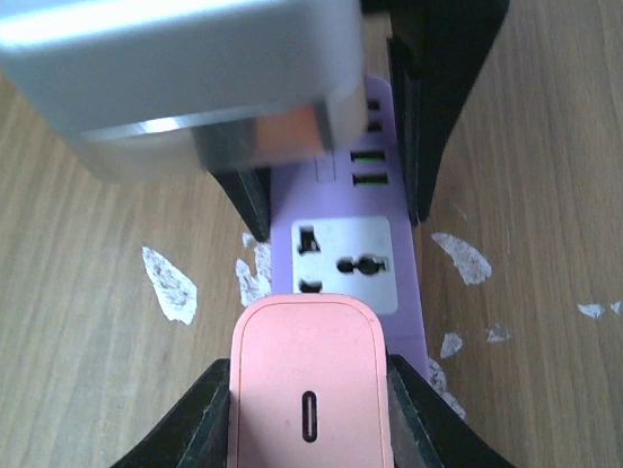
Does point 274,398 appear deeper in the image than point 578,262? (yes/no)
No

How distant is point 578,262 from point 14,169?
~247 millimetres

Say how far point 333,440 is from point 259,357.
~19 millimetres

